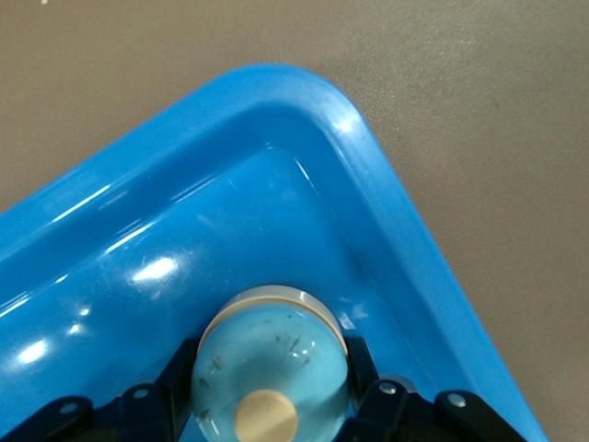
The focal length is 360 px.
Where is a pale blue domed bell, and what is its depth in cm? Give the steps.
Position in the image: (271, 364)
Edges: (194, 363), (347, 363)
Apparent span = 347 - 194 = 153 px
Actual span ≈ 5.3 cm
Distance = focal length * actual span / apparent span = 360 * 5.3 / 153 = 12.5 cm
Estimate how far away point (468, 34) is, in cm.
14.4
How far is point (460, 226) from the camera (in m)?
0.151
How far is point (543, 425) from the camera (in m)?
0.158
